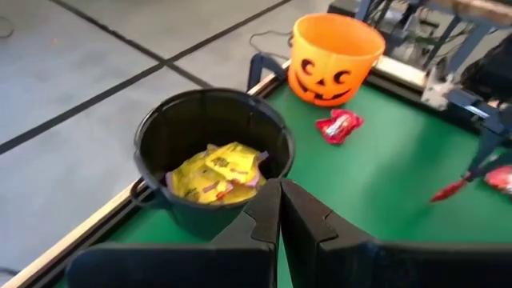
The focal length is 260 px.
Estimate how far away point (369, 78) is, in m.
0.63
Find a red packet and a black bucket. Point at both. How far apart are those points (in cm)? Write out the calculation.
Red packet: pixel (337, 127), depth ≈ 48.2 cm
Black bucket: pixel (218, 117), depth ≈ 36.9 cm
Difference in the image plane ≈ 20.5 cm
Depth difference = 48.2 - 36.9 = 11.3 cm
Total distance = √(difference in the image plane² + depth difference²) = √(20.5² + 11.3²) = 23.4 cm
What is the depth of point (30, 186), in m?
1.26
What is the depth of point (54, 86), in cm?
173.8
